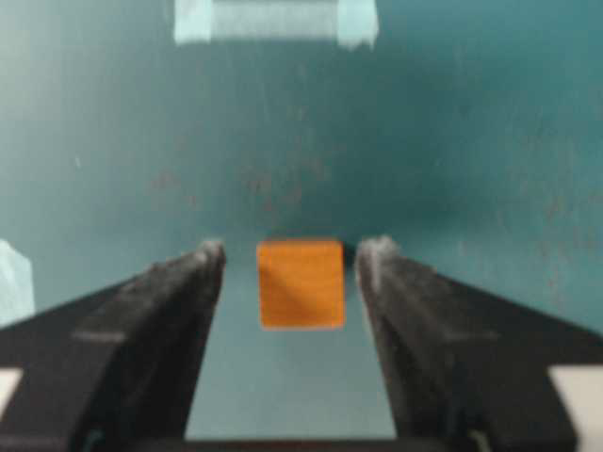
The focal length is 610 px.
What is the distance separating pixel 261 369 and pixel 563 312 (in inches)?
3.99

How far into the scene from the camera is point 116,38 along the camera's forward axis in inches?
7.80

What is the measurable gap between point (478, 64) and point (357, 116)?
0.142 feet

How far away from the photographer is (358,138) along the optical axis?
0.200 metres

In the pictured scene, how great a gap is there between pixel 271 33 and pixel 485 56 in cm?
7.0

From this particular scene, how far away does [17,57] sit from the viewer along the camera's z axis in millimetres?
198

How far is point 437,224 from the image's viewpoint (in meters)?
0.201

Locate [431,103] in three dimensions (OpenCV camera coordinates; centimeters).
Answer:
(4.4, -4.3, 20.1)

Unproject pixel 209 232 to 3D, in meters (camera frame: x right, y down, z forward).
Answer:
(-0.029, -0.001, 0.199)

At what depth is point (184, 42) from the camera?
7.81 inches

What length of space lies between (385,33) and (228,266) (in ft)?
0.300

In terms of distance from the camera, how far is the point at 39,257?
0.198 m

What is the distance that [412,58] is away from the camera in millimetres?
200

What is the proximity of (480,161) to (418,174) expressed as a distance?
21mm

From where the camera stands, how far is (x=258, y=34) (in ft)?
0.651

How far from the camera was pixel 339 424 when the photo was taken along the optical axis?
20.1cm

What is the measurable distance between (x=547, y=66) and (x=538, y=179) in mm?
37

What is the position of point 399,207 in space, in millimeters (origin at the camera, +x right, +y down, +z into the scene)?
(33, -9, 201)
